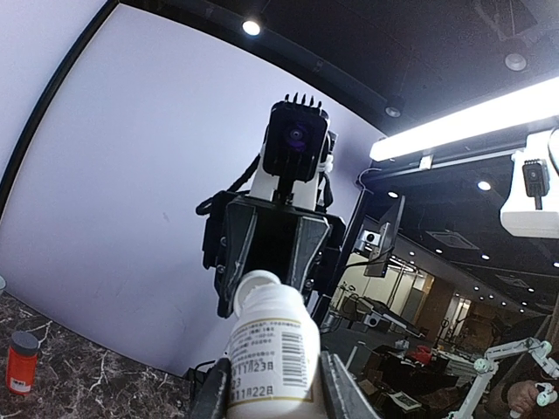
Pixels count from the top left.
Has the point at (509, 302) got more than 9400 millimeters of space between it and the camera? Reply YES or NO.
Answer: NO.
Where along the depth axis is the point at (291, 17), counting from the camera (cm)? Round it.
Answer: 236
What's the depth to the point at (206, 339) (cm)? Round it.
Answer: 79
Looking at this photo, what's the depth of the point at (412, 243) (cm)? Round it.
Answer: 489
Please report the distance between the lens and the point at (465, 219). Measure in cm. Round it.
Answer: 401
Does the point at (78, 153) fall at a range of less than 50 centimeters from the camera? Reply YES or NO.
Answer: NO.
